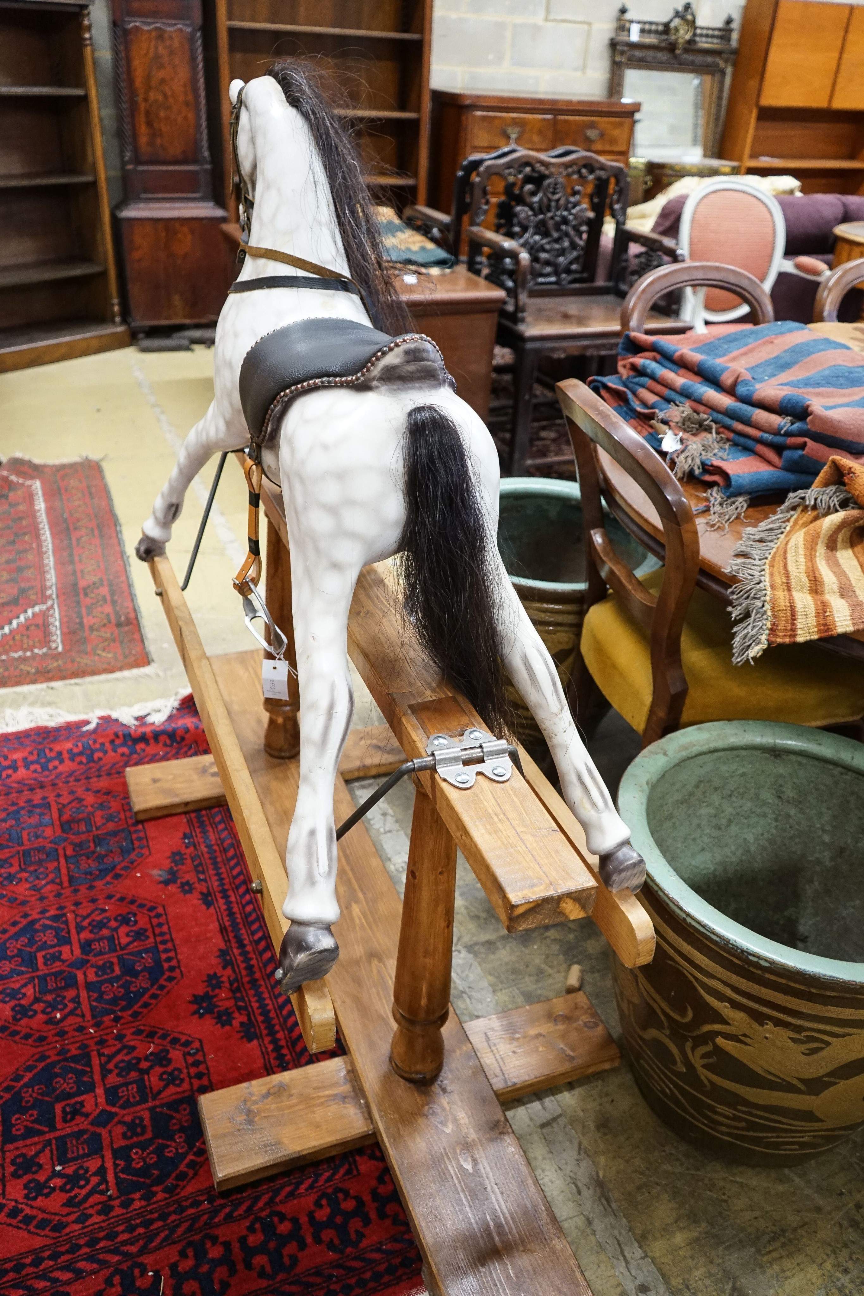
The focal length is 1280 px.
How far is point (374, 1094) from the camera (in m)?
1.553
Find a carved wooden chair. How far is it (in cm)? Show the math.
Location: (552, 259)
Endpoints: (524, 469), (550, 153)
Size in the image = √((550 − 524)² + (469 − 153)²) = 317 px
Physical size ≈ 90.6 cm
Distance = focal length × physical size ÷ size in the image = 1280 × 90.6 ÷ 317 = 365.8 cm
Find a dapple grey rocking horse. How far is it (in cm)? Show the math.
Location: (363, 482)
Endpoints: (266, 81), (337, 955)
Size in the image = √((337 − 266)² + (955 − 81)²) = 877 px
Physical size ≈ 86.9 cm
Distance = focal length × physical size ÷ size in the image = 1280 × 86.9 ÷ 877 = 126.8 cm
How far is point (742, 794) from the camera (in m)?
1.664
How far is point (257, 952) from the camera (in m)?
1.870
